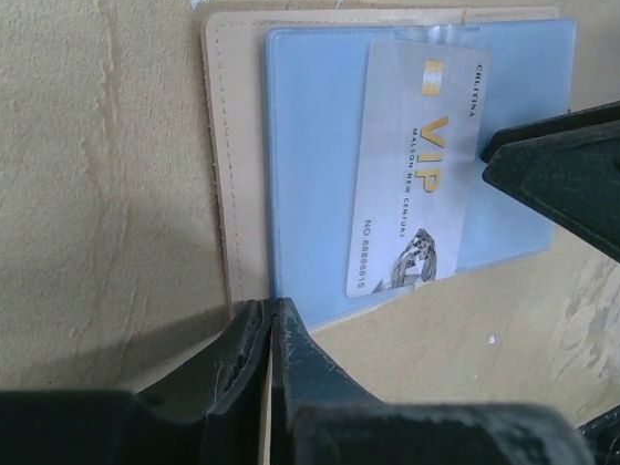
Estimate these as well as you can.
Measured in 3D, the distance from the spot at column 173, row 178 to the spot at column 435, row 41 is 9.6 cm.
Going straight from the spot at column 88, row 178 to the spot at column 595, row 47 covers 23.3 cm.
Relative to the camera, the spot at column 85, row 26 sits at a depth of 10.5 cm.
Comparing the spot at column 88, row 178 with the spot at column 595, row 47, the object at greater depth is the spot at column 595, row 47.
From the lens, the spot at column 173, row 178 is about 12.7 cm away.
Looking through the camera, the spot at column 435, row 41 is about 15.6 cm away.
